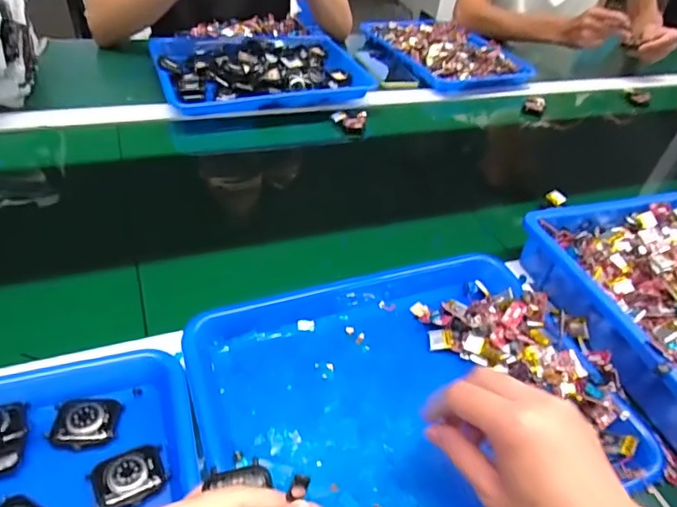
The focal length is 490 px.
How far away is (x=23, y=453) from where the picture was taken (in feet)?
1.092

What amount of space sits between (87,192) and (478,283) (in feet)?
2.778

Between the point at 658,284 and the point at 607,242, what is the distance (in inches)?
2.55

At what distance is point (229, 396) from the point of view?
0.386m

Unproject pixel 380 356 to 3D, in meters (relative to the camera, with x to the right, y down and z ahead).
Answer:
(0.038, 0.093, 0.436)

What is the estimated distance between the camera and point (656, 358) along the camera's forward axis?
1.294ft

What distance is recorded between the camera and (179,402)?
1.176ft

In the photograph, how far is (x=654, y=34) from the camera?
1.005m

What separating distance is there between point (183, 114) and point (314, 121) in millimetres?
194

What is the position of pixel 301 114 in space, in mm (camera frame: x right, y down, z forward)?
(-56, -214, 744)

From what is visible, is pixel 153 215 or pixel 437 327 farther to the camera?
pixel 153 215

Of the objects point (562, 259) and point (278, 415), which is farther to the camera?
point (562, 259)

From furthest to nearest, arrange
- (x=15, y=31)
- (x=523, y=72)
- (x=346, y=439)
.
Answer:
1. (x=523, y=72)
2. (x=15, y=31)
3. (x=346, y=439)

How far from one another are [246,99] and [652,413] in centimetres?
62.2

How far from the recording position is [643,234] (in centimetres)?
52.8

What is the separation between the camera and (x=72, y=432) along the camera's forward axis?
341mm

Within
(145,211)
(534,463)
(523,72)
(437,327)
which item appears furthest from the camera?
(145,211)

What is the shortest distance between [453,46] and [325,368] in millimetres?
758

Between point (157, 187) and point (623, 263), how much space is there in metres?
0.905

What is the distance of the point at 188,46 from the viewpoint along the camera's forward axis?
82.0 centimetres

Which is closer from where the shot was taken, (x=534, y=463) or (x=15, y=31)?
(x=534, y=463)

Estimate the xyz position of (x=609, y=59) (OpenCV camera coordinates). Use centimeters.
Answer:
(70.9, -50.8, 127.1)

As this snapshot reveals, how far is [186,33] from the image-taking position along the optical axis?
92.0cm
